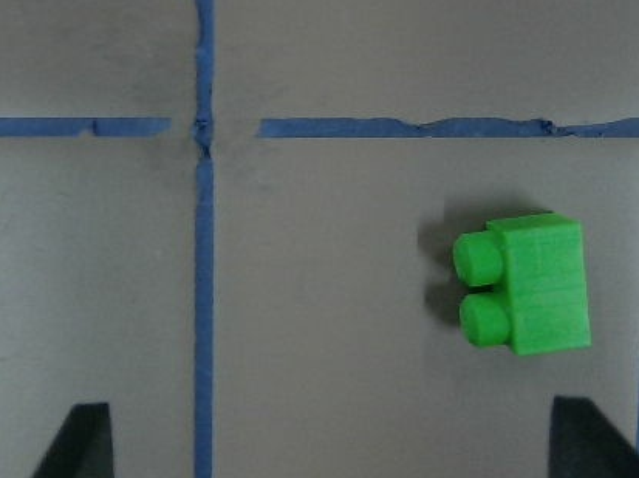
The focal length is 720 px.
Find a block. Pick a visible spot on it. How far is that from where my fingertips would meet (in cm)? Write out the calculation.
Where the fingertips would meet: at (326, 416), depth: about 16.0 cm
Block: at (520, 265), depth: about 34.6 cm
Ahead = object depth - fingertip depth = 34.6 - 16.0 = 18.6 cm
Right of the fingertips: about 10.7 cm
Down from the fingertips: about -0.6 cm
Straight-line distance = sqrt(ahead^2 + right^2 + down^2) = sqrt(18.6^2 + 10.7^2 + (-0.6)^2) = 21.5 cm
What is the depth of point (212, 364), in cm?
38.4
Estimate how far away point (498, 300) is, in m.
0.36
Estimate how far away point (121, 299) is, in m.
0.38
